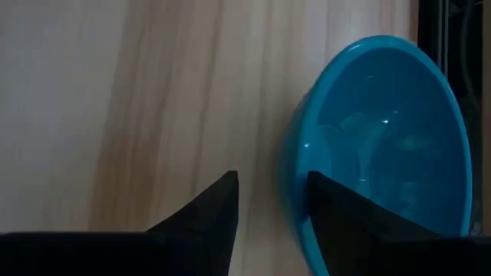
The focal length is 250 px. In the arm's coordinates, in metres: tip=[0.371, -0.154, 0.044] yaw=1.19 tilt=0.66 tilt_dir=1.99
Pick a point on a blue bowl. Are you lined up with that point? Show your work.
Blue bowl: at (376, 134)
Where the gripper would land if lowered straight down: (271, 181)
Gap right in the image ≈ 0.095 m
Gap up in the image ≈ 0.027 m
Image right, in the arm's axes = (cos(yaw), sin(yaw)) = (cos(1.19), sin(1.19)) = (0.372, 0.928)
Image up, in the arm's axes = (-sin(yaw), cos(yaw)) = (-0.928, 0.372)
Move = gap right × image right + gap up × image up = 0.095 × (0.372, 0.928) + 0.027 × (-0.928, 0.372) = (0.010, 0.098) m
New position = tip + move = (0.371, -0.154) + (0.010, 0.098) = (0.381, -0.056) m
Distance to move = √(0.010² + 0.098²) = 0.099 m
Lined up (within 0.02 m)? 0.099 ≥ 0.02, so no
